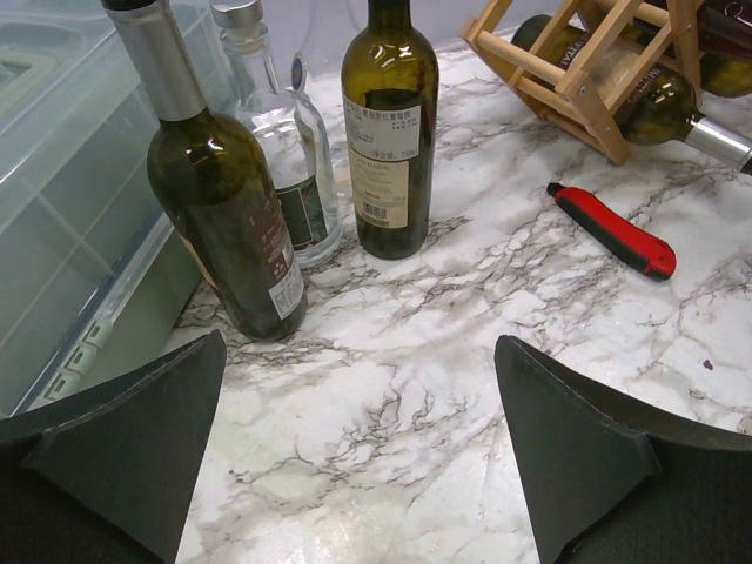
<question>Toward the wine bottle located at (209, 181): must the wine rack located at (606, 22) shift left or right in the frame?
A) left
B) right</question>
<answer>A)</answer>
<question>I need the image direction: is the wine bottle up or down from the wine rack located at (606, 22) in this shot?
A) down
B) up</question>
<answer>A)</answer>
